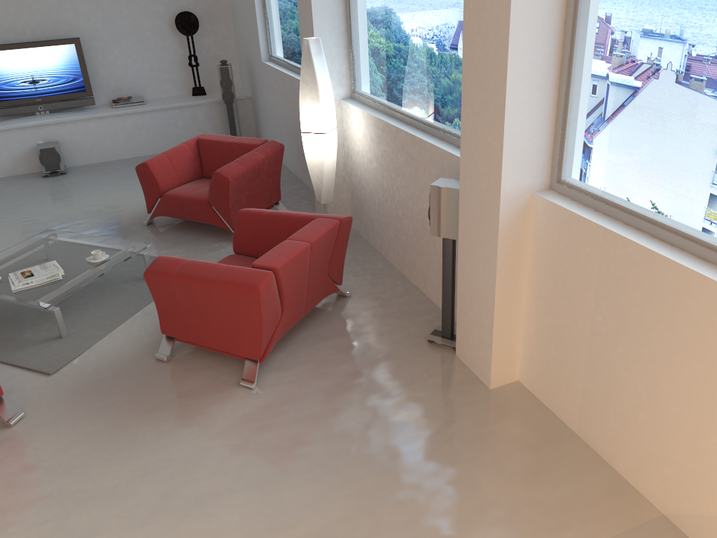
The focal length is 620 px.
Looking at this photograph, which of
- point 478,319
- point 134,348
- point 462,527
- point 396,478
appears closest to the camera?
point 462,527

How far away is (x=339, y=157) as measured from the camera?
5.77 m

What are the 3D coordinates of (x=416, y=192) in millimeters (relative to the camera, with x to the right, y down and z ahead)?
(424, -551, 4506)

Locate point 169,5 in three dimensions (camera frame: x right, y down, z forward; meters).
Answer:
(-2.61, -3.63, 8.58)

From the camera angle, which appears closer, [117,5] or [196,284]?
[196,284]

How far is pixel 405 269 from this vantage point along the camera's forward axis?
16.5ft

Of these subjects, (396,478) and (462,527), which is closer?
(462,527)

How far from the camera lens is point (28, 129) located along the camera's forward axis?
7.99 meters

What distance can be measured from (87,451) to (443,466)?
1.93m

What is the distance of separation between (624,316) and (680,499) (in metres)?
0.82

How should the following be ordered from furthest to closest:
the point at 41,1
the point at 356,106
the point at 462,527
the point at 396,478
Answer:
the point at 41,1, the point at 356,106, the point at 396,478, the point at 462,527

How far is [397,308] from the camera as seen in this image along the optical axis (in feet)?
15.0

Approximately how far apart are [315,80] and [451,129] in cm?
138

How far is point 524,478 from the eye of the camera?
3062 mm

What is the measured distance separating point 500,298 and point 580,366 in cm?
55

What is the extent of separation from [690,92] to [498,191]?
1.00 meters

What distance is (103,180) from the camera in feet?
25.4

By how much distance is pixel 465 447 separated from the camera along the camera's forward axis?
3271 mm

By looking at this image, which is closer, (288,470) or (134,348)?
(288,470)

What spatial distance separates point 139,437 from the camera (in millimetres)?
3479

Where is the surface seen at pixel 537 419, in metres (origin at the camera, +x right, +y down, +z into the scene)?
(0.99, 0.83, 3.44)

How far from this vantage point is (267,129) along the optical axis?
8430 mm

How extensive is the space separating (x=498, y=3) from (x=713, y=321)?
1.64 meters
